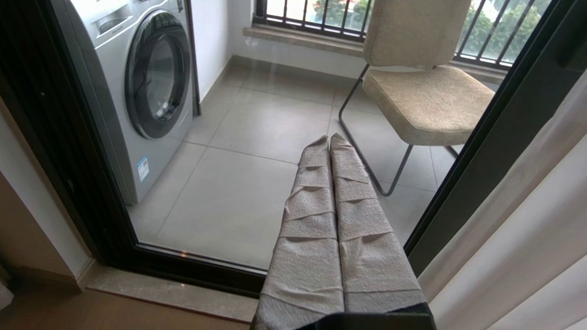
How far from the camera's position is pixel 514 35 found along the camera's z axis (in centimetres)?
170.0

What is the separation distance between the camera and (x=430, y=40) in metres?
1.560

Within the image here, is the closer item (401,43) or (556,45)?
(556,45)

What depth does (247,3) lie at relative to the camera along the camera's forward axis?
179.7 cm

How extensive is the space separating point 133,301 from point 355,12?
5.614ft

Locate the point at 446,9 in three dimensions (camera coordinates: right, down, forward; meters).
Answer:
(0.694, -0.708, 1.487)

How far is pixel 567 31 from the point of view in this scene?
1.697 ft

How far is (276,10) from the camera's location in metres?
1.848

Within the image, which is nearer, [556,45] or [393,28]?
[556,45]

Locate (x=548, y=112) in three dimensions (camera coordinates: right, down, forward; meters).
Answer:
(0.457, -0.095, 0.583)

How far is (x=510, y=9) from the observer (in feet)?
5.401

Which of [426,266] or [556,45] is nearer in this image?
[556,45]

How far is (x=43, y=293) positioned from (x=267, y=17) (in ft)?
5.327

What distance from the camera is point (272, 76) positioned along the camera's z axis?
2.019 meters

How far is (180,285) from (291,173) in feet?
2.149

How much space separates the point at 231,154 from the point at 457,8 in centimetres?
124.9

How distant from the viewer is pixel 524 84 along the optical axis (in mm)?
577

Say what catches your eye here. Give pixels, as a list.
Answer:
- silver front-loading washing machine (122,79)
